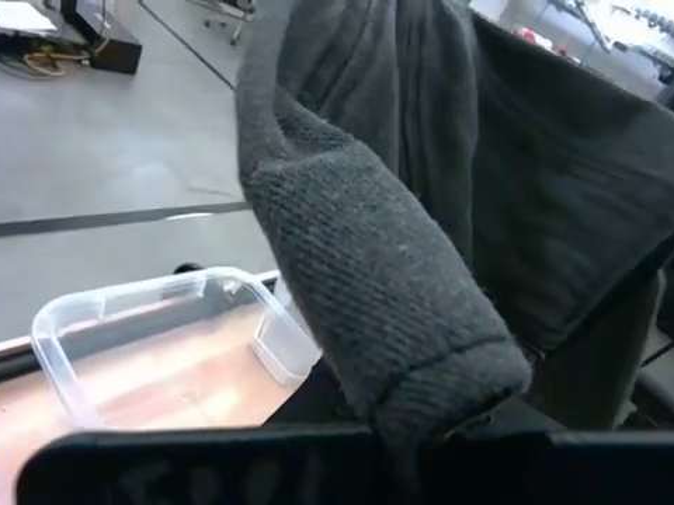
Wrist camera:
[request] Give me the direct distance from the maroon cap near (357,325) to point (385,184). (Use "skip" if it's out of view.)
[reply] skip
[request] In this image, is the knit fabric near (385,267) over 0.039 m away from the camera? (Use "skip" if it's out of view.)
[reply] Yes.
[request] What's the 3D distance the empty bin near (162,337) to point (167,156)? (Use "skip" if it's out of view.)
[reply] 2.287 m.
